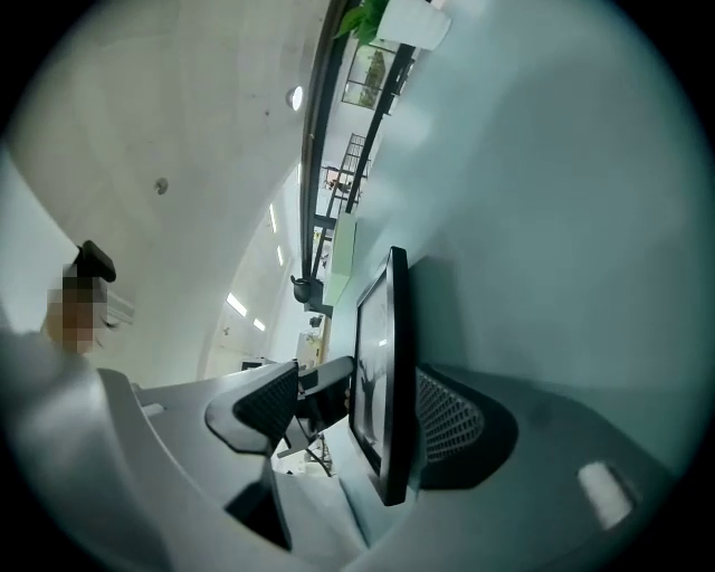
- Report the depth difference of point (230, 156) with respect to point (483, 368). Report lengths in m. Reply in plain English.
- Behind point (483, 368), at a greater camera distance, sits point (230, 156), by 2.35 m.
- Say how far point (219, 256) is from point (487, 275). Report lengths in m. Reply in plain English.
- Straight-line distance, point (219, 256) to point (487, 275): 2.79 m.
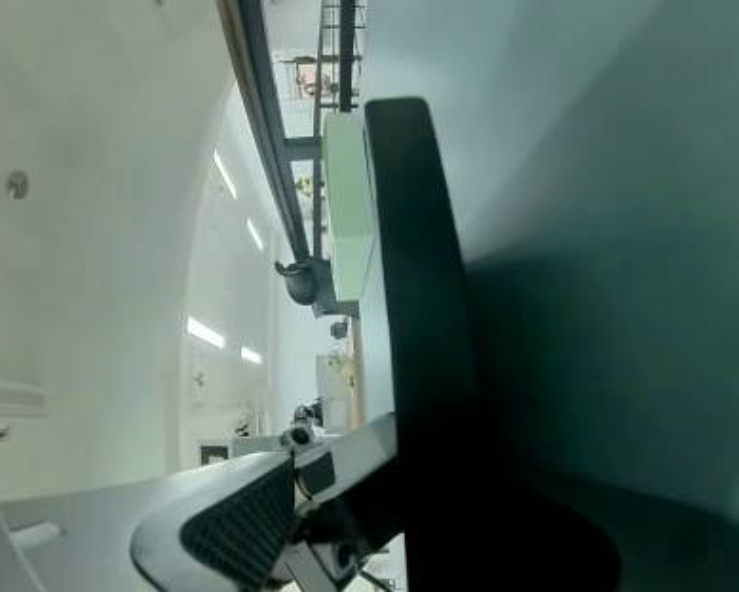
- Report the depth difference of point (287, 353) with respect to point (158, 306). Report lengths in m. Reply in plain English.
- Behind point (158, 306), at a greater camera distance, sits point (287, 353), by 4.08 m.
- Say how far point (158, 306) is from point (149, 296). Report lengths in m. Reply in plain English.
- Straight-line distance, point (158, 306) to point (149, 296): 0.12 m.
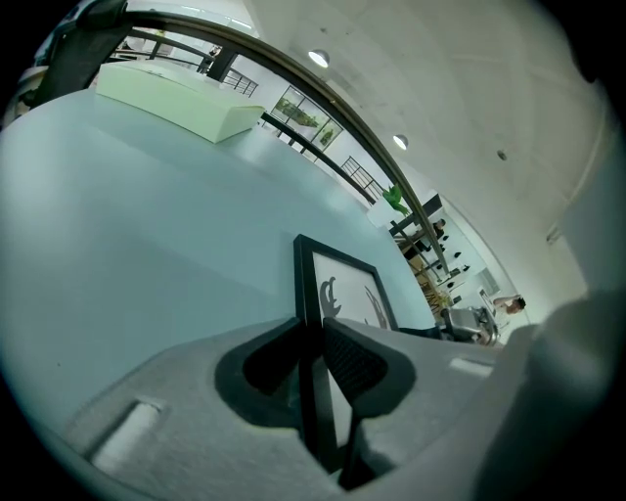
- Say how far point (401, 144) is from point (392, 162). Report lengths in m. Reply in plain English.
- Straight-line distance, point (401, 144) to point (392, 162): 4.67 m.
